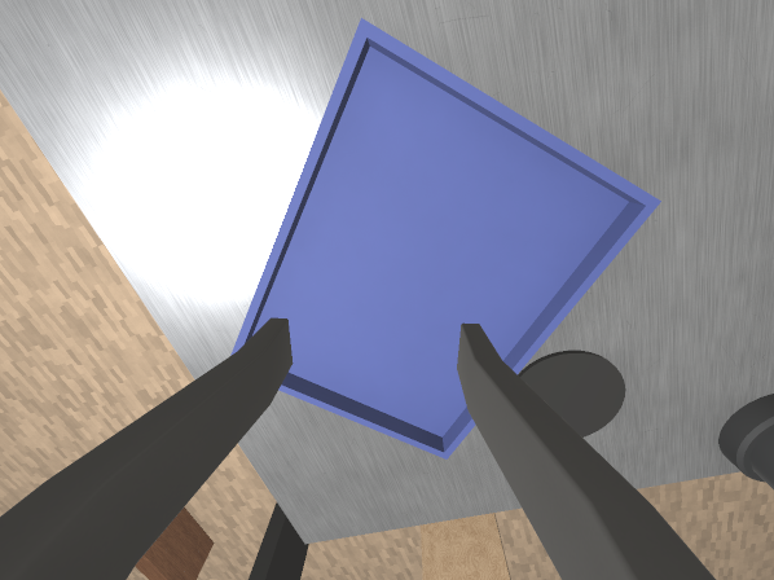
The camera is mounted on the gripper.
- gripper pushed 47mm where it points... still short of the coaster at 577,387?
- yes
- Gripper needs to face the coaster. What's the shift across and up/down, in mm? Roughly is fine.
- 164mm right; 110mm down
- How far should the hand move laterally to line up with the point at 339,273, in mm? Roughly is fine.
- 36mm left
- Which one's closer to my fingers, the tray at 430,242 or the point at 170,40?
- the tray
